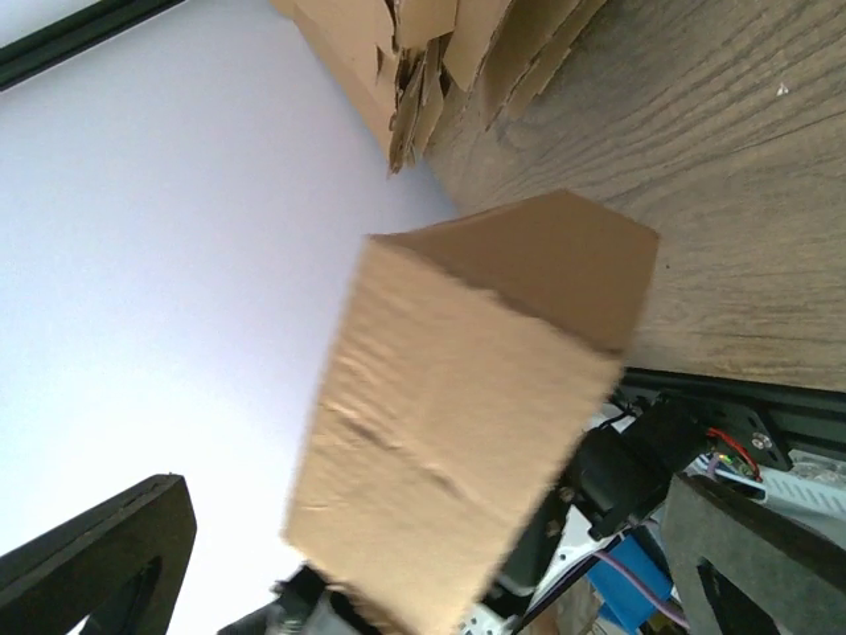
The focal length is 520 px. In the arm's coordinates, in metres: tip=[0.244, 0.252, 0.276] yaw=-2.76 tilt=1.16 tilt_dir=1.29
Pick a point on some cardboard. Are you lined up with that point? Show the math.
Cardboard: at (485, 330)
Spot straight below the gripper: (497, 453)
Offset right in the image ~ -0.019 m
Offset up in the image ~ 0.012 m
Image right, in the arm's axes = (cos(yaw), sin(yaw)) = (cos(-2.76), sin(-2.76)) = (-0.928, -0.372)
Image up, in the arm's axes = (-sin(yaw), cos(yaw)) = (0.372, -0.928)
Move = offset right * image right + offset up * image up = -0.019 * (-0.928, -0.372) + 0.012 * (0.372, -0.928) = (0.022, -0.004) m
Goal = tip + move = (0.244, 0.252) + (0.022, -0.004) = (0.266, 0.248) m
Distance to move = sqrt(0.022**2 + (-0.004)**2) = 0.022 m
Lined up (within 0.02 m)? 0.022 >= 0.02, so no
